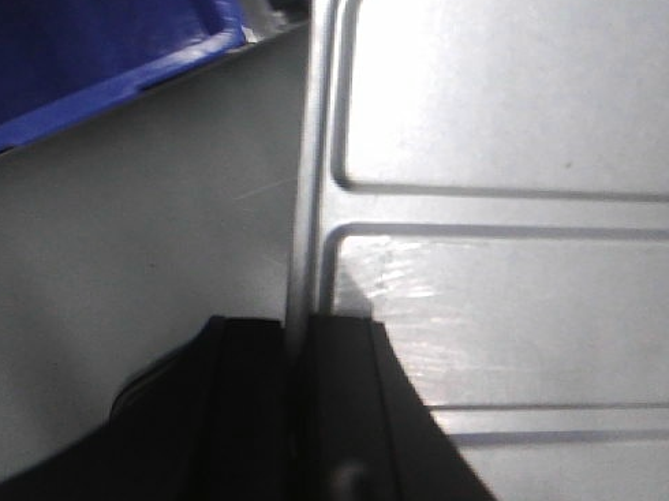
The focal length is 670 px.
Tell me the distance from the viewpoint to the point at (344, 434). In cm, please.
Approximately 8.3 centimeters.

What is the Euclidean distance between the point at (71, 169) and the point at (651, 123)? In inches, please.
Roughly 33.2 inches in a straight line.

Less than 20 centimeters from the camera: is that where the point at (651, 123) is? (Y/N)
Y

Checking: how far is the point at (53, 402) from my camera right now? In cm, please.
89.9 centimeters from the camera.

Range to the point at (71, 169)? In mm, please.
I'd say 867 millimeters.

